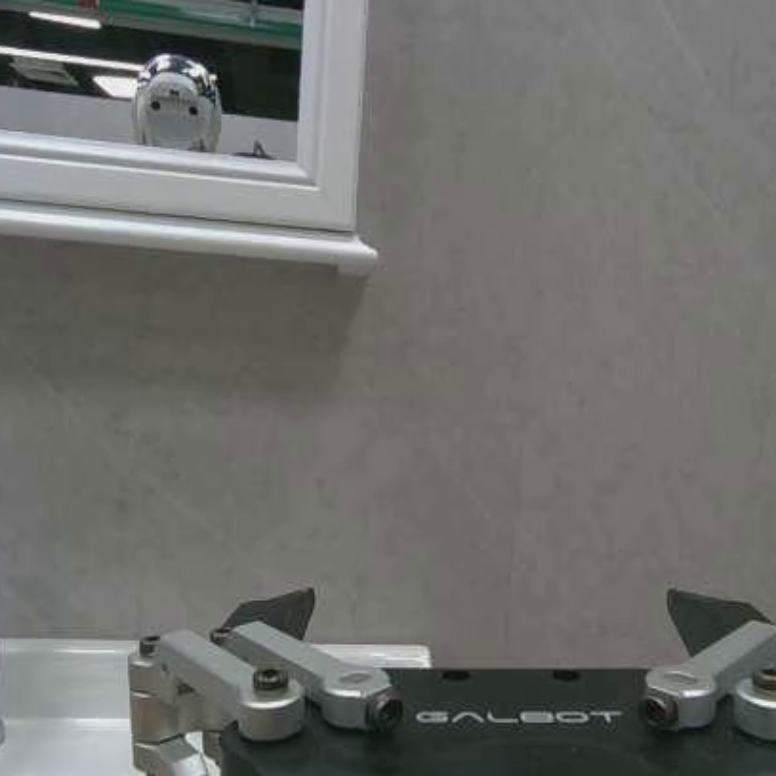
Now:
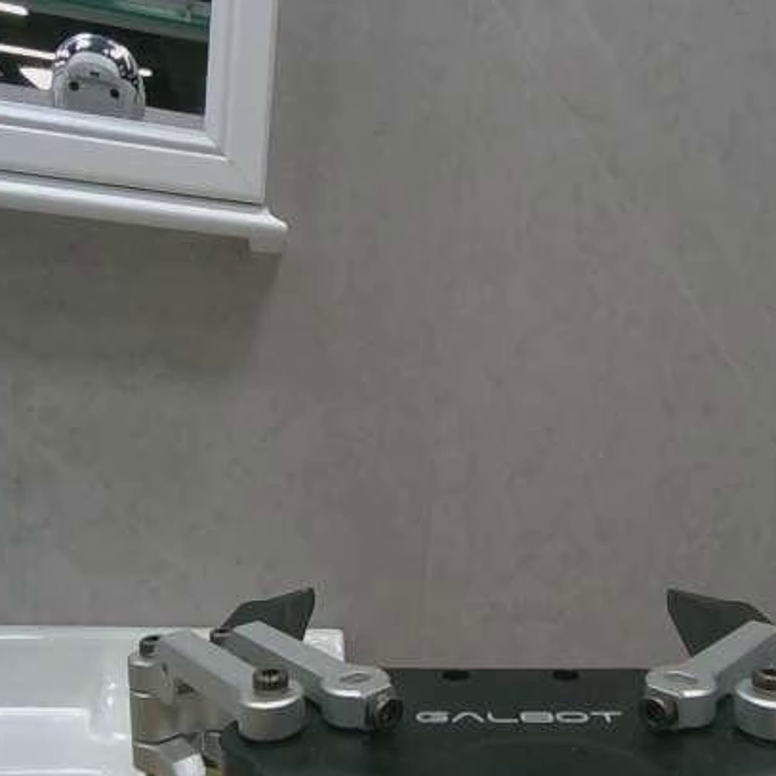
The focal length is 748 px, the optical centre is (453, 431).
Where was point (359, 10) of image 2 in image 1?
[442, 30]
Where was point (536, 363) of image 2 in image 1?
[622, 378]
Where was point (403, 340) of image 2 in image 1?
[487, 358]
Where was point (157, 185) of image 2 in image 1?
[251, 218]
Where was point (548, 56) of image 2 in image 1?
[633, 66]
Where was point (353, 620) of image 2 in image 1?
[436, 637]
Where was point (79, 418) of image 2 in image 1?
[175, 441]
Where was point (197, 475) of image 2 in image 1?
[287, 495]
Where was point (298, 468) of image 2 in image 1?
[385, 486]
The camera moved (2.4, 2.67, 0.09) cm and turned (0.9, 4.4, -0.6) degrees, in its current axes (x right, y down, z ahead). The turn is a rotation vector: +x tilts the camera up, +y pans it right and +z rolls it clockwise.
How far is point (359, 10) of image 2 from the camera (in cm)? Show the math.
Same point in image 1: (442, 30)
Lens distortion: small
Without the rotation = (442, 30) rotated by (-0.9, -4.4, 0.6) degrees = (389, 43)
Disparity in y = 43 - 10 = 33 px
Pixels from centre = 43 - 431 = -388 px
Depth = (focal length * move down - pixels from centre * move ahead) / disparity = (748 * 2.67 - (-388) * 0.09) / 33 = (1997.16 - (-34.92)) / 33 = 2032.08 / 33 = 61.6 cm
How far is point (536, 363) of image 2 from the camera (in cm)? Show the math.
Same point in image 1: (622, 378)
Lens distortion: small
Without the rotation = (622, 378) rotated by (-0.9, -4.4, 0.6) degrees = (563, 392)
Disparity in y = 392 - 363 = 29 px
Pixels from centre = 392 - 431 = -39 px
Depth = (focal length * move down - pixels from centre * move ahead) / disparity = (748 * 2.67 - (-39) * 0.09) / 29 = (1997.16 - (-3.51)) / 29 = 2000.67 / 29 = 69.0 cm
